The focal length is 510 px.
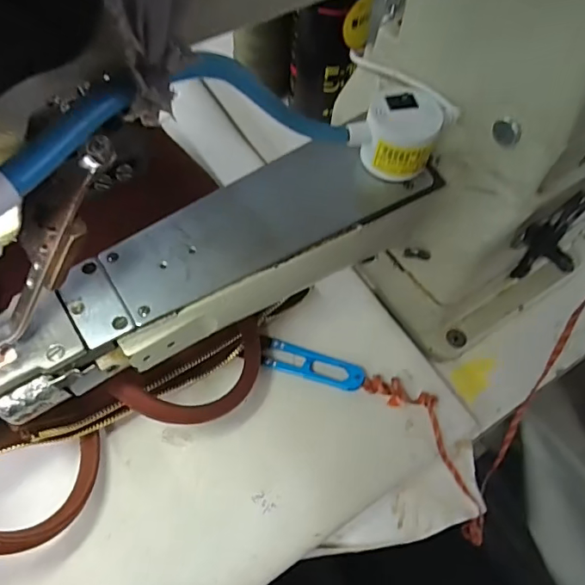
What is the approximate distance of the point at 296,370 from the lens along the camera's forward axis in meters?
0.354

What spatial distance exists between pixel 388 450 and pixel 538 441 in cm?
36.7

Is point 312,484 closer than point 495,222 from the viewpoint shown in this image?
No

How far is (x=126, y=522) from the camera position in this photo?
306mm

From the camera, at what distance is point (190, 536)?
0.305m

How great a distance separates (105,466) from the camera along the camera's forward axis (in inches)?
12.66

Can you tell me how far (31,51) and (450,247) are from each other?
256 mm

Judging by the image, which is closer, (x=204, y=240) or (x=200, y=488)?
(x=204, y=240)

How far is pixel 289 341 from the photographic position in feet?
1.200

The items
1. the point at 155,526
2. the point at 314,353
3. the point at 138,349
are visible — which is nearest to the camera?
the point at 138,349

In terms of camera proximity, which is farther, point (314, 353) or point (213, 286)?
point (314, 353)

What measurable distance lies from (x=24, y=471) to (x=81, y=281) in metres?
0.171

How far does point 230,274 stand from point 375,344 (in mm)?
162

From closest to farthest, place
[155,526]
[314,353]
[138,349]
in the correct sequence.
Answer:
1. [138,349]
2. [155,526]
3. [314,353]

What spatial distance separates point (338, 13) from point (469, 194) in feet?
0.697

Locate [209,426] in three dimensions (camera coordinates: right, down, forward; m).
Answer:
(-0.055, 0.089, 0.339)

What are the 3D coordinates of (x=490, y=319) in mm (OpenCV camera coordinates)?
(154, 21, 393)

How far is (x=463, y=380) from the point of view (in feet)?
1.260

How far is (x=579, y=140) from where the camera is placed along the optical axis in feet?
0.811

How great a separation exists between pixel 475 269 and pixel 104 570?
27.9 cm

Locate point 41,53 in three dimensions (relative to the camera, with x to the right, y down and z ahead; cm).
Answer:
(-4.4, -4.2, 8.8)

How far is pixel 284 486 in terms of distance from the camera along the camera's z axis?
31.9 cm

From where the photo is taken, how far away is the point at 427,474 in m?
0.341
